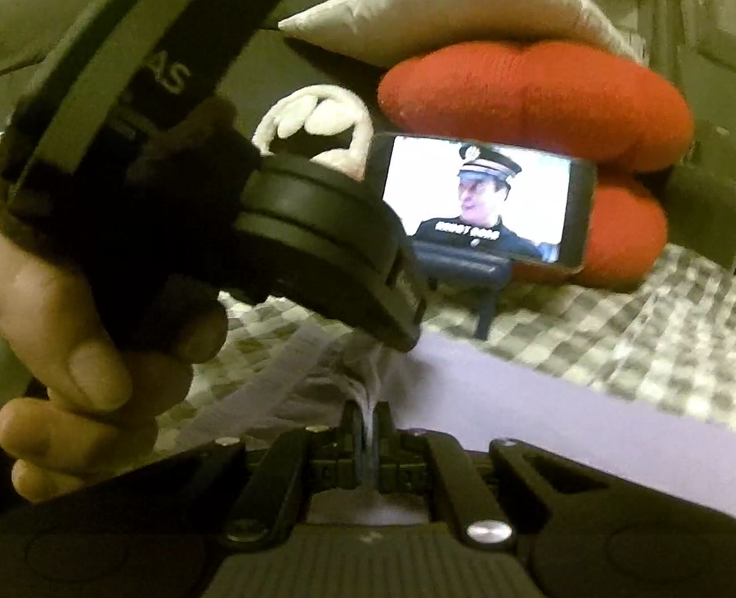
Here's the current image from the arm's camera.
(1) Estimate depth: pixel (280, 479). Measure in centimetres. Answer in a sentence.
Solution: The depth of pixel (280, 479) is 7.1 centimetres.
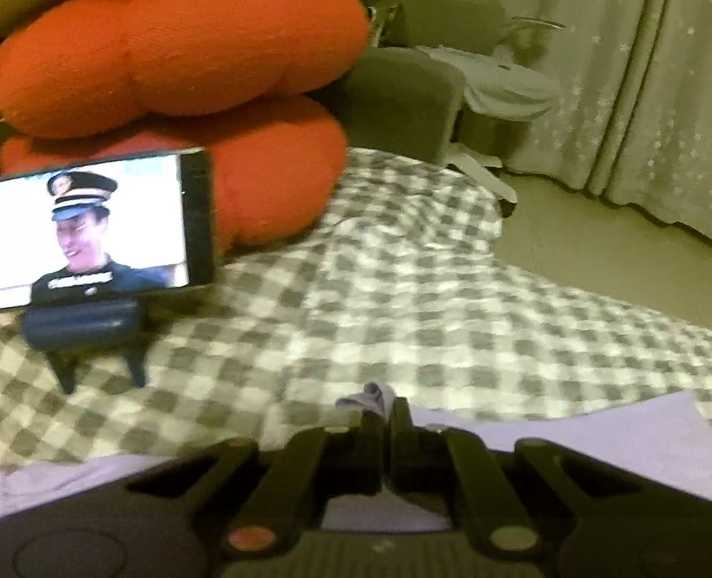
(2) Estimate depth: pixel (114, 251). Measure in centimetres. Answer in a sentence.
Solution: The depth of pixel (114, 251) is 22.2 centimetres.
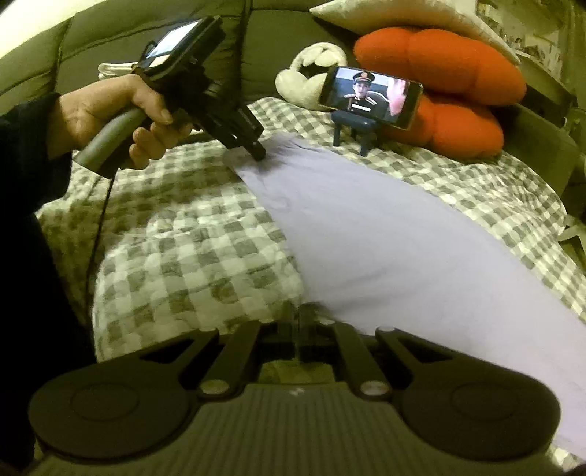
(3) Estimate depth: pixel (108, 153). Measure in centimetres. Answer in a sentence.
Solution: The depth of pixel (108, 153) is 18.8 centimetres.
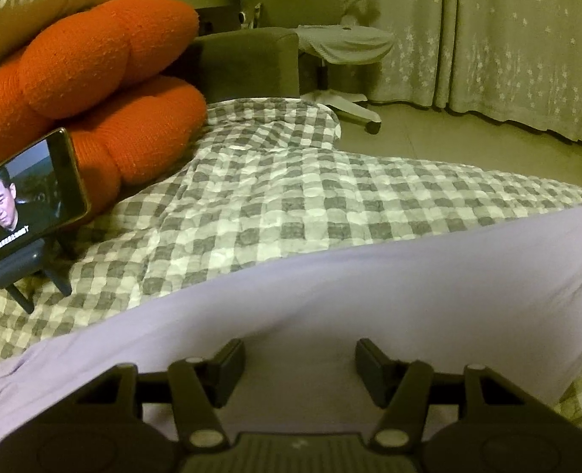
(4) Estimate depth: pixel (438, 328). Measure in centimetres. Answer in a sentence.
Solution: The depth of pixel (438, 328) is 16.6 centimetres.
